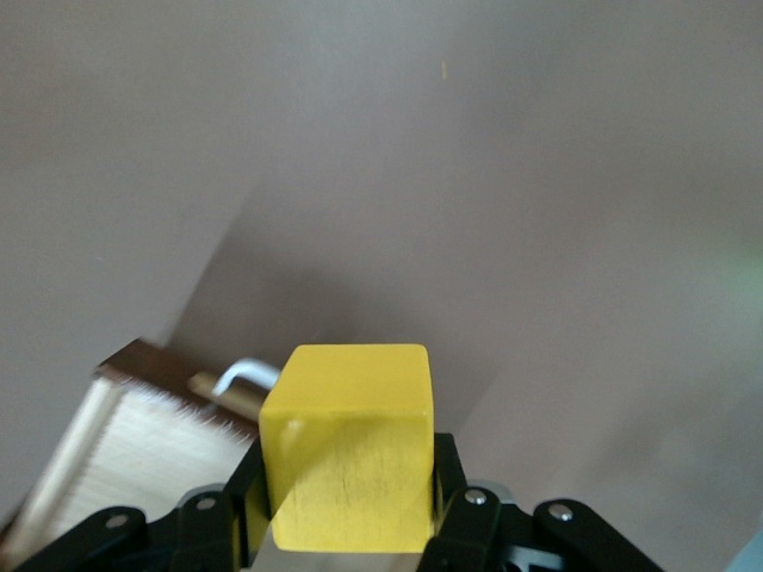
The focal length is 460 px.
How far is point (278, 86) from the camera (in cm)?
45.1
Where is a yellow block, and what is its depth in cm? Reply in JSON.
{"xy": [348, 411], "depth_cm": 12.8}
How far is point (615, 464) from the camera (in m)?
0.59
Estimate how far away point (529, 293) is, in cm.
52.7
